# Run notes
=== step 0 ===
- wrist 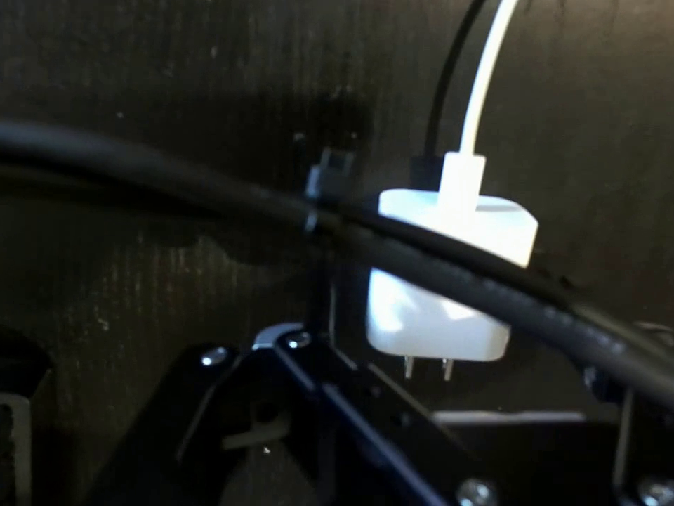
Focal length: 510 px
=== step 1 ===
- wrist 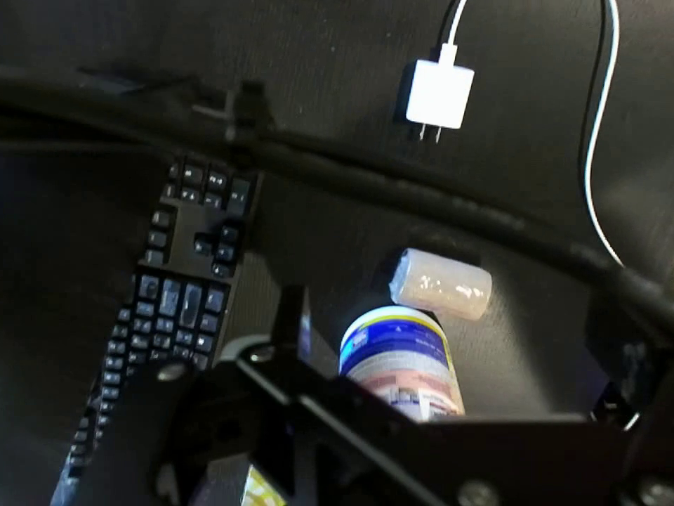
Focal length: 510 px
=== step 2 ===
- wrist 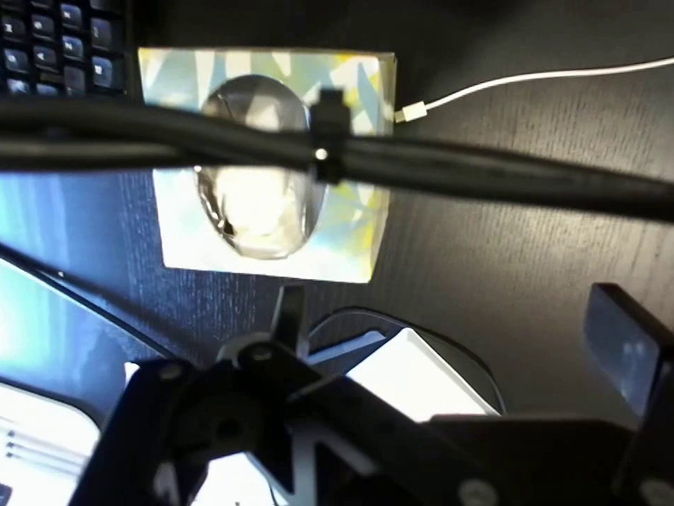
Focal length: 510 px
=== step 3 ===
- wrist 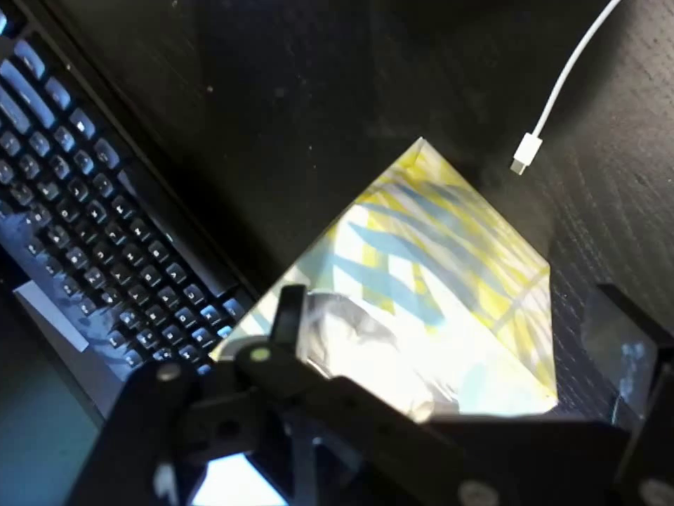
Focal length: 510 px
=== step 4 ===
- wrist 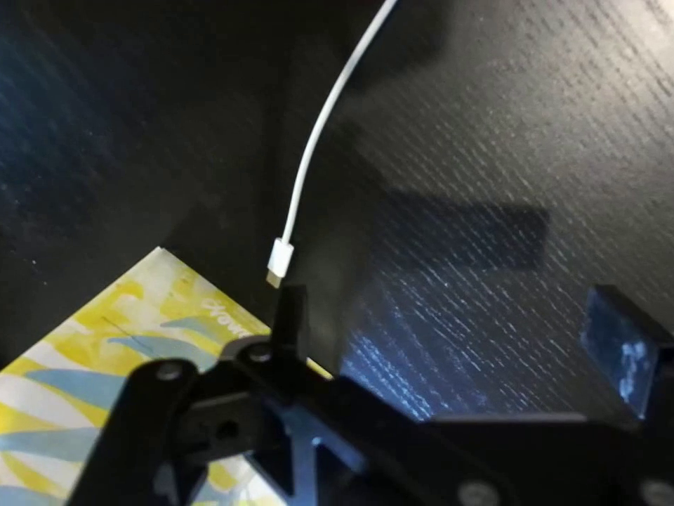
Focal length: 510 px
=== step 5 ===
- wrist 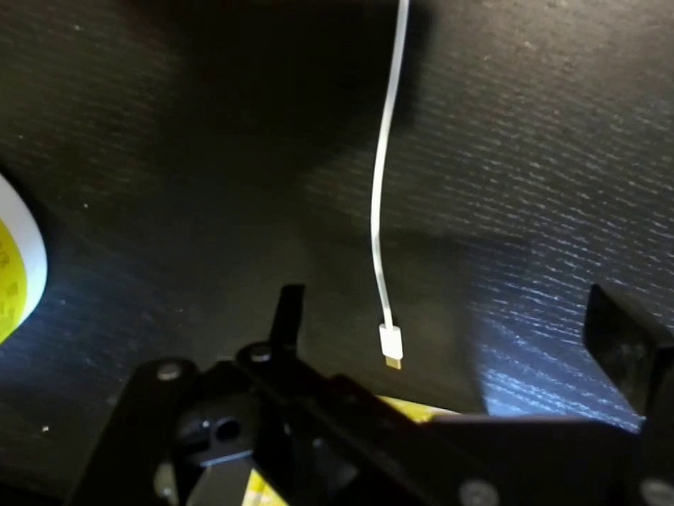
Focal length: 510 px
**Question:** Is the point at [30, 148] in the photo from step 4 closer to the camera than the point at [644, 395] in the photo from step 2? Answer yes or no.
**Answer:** no

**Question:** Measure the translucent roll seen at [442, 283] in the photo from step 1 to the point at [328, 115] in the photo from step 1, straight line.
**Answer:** 16.8 centimeters

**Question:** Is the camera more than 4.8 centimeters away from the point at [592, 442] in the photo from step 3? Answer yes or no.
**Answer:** yes

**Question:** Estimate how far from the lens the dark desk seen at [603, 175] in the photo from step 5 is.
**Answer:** 19.5 centimeters

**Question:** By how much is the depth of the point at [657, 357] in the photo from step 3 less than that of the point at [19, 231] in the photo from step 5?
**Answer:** 8.9 centimeters

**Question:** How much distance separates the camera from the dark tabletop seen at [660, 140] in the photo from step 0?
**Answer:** 15.2 centimeters

